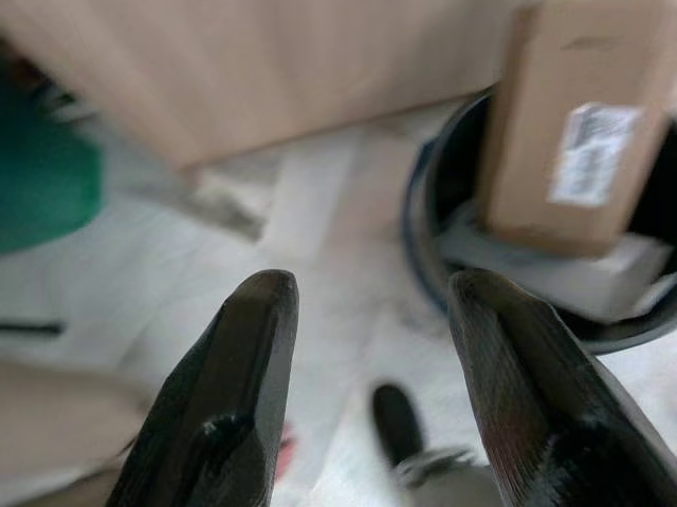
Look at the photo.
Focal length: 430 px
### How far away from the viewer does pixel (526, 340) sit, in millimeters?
67 mm.

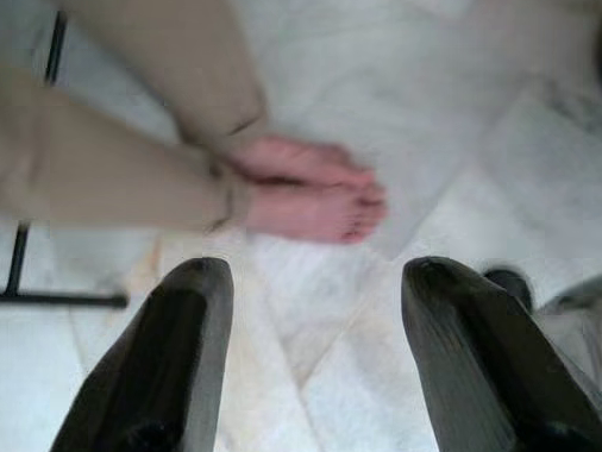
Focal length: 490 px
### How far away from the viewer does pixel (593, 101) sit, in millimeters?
639 mm.

